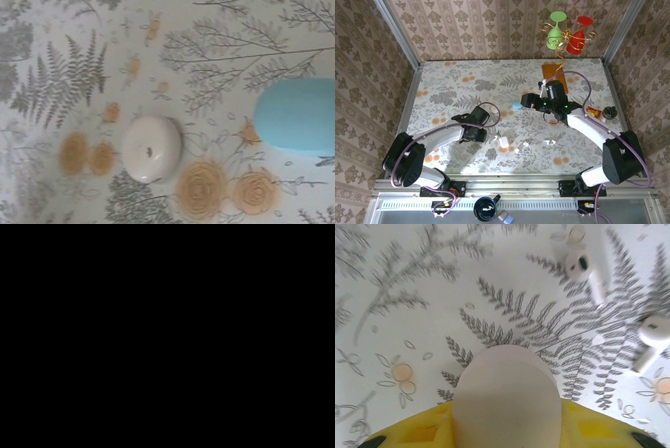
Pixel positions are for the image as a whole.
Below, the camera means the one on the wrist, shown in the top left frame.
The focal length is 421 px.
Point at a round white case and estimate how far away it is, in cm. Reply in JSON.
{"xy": [151, 148], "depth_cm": 29.2}
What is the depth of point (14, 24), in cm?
51.0
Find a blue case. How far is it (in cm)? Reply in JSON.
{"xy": [310, 116], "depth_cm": 21.9}
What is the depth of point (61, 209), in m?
0.38
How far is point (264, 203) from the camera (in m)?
0.25
